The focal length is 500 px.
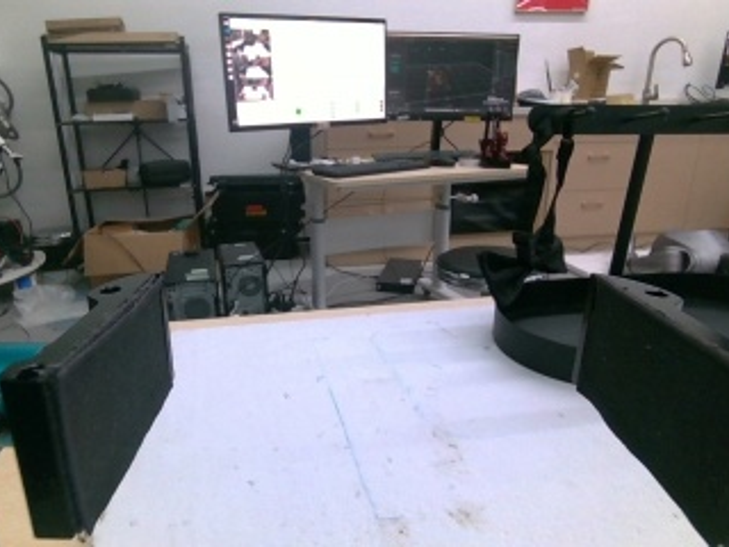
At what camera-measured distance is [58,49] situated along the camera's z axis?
240.6 cm

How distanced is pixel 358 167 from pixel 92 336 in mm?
1608

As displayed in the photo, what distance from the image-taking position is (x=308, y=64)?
1.67m

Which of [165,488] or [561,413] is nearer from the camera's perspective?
[165,488]

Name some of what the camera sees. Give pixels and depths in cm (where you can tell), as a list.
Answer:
- black oval tray [545, 331]
- pale wall [12, 112]
- black metal shelf [119, 126]: 282.7 cm
- desk [411, 174]: 162.2 cm

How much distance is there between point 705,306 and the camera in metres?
0.53

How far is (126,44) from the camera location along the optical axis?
245.9 cm

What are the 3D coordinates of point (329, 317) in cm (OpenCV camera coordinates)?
(-3.6, 4.4, 49.2)

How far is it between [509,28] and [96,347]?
3534mm

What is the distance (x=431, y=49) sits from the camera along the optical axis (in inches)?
74.35

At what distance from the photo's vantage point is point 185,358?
40.4 cm

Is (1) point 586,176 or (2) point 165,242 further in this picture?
(1) point 586,176

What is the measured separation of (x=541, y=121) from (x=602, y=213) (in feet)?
9.71

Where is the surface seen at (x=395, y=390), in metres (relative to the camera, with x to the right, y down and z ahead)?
(0.021, 0.085, 0.363)

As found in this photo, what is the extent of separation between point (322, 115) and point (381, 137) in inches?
34.98

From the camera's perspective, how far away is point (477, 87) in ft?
6.41

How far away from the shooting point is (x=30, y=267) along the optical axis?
2323mm

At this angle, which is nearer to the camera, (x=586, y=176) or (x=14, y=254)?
(x=14, y=254)
